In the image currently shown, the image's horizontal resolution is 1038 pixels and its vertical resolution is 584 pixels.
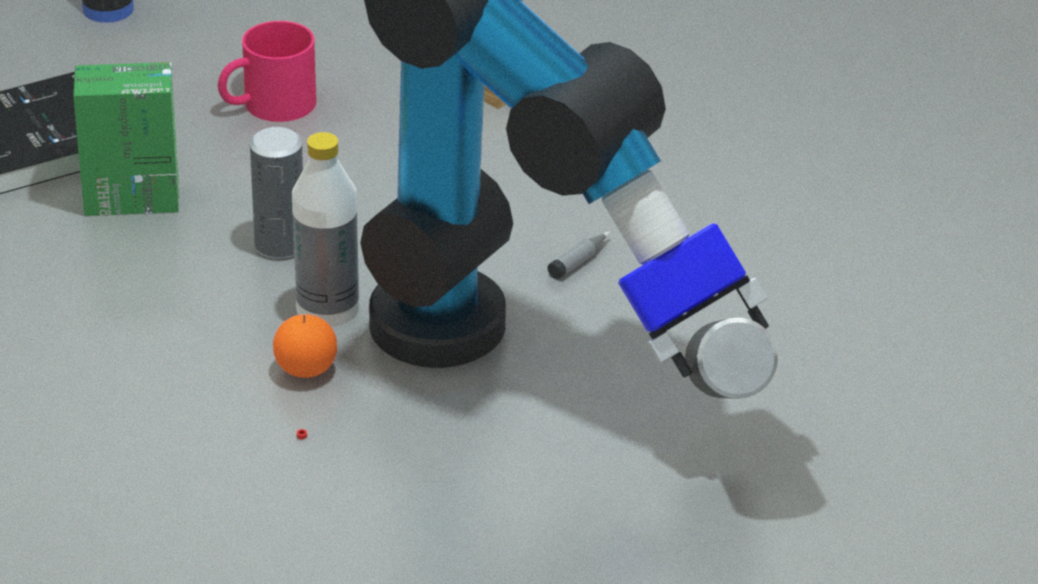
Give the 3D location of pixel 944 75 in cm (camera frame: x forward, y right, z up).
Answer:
(343.7, 48.2, 24.6)

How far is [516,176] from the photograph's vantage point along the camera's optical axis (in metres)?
3.264

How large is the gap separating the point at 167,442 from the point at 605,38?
0.854 meters

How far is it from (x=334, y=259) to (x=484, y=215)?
0.161m

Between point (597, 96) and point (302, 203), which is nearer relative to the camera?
point (597, 96)

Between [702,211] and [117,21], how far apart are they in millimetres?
755

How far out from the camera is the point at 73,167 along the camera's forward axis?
325.4 centimetres

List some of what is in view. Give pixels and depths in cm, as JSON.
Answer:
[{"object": "marker", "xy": [574, 256], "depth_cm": 311.9}, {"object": "bottle", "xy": [325, 236], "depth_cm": 297.9}]

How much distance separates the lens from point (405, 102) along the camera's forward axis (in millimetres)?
2855

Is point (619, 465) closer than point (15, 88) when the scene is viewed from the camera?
Yes

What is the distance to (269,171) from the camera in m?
3.067

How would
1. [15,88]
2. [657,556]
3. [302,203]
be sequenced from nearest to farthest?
[657,556] < [302,203] < [15,88]

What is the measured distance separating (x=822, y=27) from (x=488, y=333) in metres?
0.735

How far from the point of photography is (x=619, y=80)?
110.23 inches

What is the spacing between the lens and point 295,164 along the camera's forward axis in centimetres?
307.3

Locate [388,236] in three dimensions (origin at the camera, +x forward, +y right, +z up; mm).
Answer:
(2933, -126, 53)

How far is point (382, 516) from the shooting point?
281.4cm

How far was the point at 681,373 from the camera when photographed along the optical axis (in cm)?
282.1
